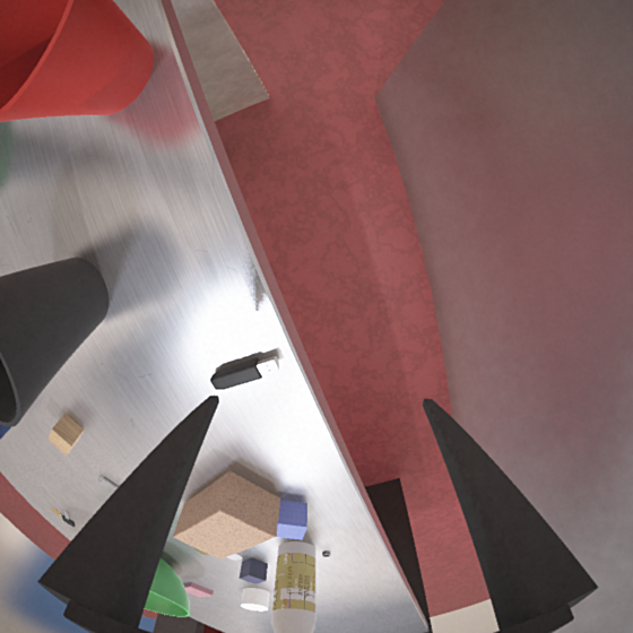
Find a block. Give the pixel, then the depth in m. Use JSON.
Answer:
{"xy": [292, 519], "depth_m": 0.243}

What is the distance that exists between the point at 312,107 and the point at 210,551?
919mm

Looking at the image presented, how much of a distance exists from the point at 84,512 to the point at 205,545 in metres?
0.247

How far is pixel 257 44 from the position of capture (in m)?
0.641

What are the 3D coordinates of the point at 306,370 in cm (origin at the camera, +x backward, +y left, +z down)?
(-21.5, 0.7, 3.6)

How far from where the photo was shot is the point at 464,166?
0.419 meters

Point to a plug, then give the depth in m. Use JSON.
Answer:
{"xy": [243, 373], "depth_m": 0.192}

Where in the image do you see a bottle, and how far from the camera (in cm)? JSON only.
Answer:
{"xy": [295, 588], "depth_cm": 24.2}

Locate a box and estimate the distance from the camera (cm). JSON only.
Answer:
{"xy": [228, 517], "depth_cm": 20.9}

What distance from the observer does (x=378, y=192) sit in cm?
81.3

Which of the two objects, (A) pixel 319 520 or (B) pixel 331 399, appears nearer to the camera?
(A) pixel 319 520

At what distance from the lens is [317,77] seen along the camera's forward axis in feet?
2.249

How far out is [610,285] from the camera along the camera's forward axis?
0.197m

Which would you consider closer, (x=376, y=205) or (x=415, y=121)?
(x=415, y=121)

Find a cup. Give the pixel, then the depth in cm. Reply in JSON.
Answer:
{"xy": [44, 327], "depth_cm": 11.6}

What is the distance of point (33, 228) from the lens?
16.2cm

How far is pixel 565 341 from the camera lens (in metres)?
0.295

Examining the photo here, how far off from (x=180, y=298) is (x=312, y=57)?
836mm

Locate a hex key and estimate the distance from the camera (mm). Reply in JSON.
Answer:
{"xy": [107, 480], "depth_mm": 263}

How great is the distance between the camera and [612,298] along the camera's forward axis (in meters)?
0.199

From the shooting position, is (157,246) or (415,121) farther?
(415,121)

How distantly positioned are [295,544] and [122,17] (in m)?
0.450

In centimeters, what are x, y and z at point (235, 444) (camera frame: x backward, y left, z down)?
(-23.2, 6.3, 10.1)
